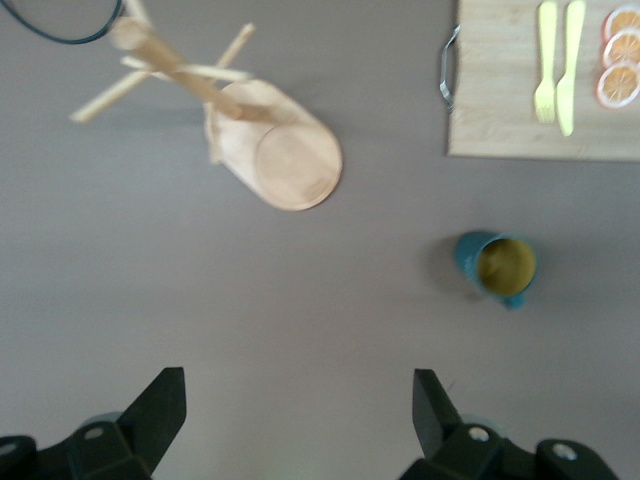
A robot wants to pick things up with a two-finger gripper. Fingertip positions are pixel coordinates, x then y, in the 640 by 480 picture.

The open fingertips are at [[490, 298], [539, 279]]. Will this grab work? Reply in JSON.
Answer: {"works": false, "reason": "slips"}

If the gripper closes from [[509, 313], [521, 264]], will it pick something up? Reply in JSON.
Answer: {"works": false, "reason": "finger_hits_object"}

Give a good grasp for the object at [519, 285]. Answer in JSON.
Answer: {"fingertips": [[480, 292], [511, 233]]}

